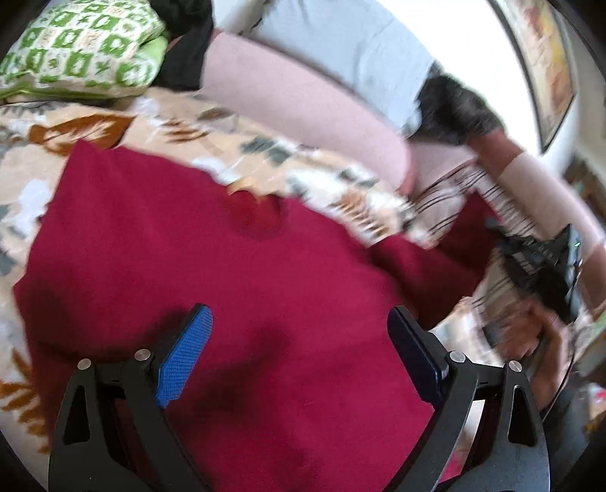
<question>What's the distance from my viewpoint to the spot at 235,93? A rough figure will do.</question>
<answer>37 cm.</answer>
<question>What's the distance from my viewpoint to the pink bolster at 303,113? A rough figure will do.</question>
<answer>45 cm.</answer>
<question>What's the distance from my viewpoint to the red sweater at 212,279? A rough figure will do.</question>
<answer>17 cm.</answer>
